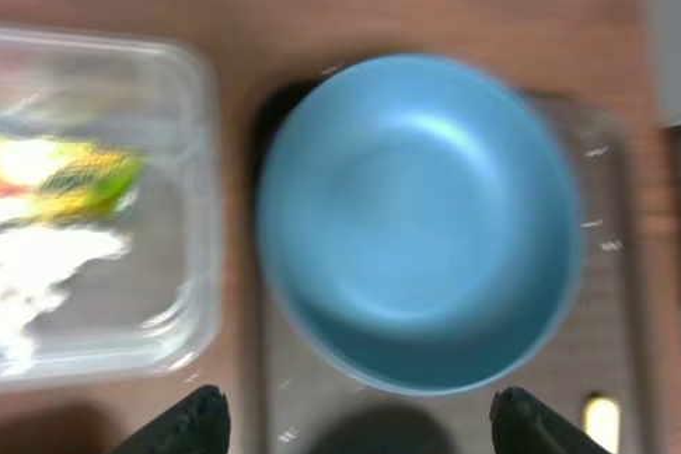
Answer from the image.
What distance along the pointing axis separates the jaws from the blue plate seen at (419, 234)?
Approximately 8.6 in.
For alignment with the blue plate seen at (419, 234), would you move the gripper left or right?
For the blue plate seen at (419, 234), it's right.
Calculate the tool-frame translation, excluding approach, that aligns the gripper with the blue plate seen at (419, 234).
Move 1.7 in to the right and 2.3 in down.
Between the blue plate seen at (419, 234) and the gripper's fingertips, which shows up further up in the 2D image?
The blue plate seen at (419, 234) is further up in the 2D image.
